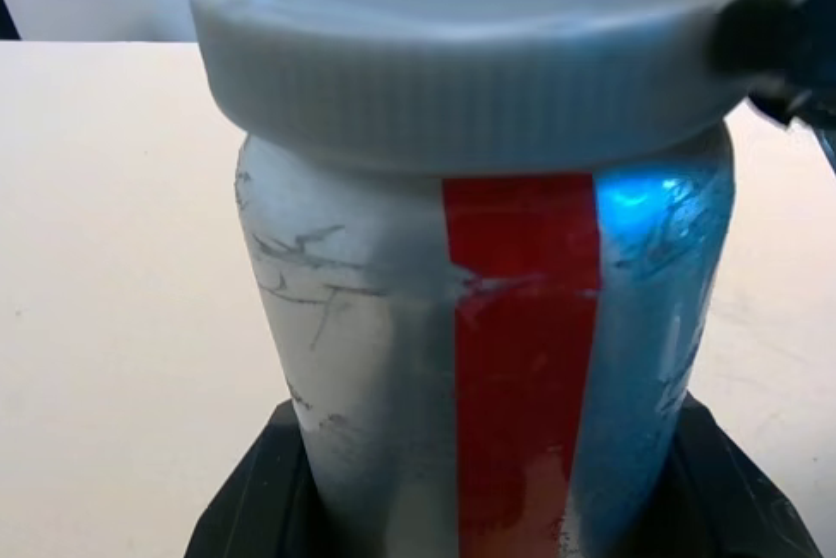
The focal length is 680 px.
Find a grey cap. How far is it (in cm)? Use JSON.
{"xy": [411, 66], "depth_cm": 5.5}
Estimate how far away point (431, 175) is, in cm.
6.2
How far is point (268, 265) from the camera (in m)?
0.074
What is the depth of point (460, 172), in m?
0.061
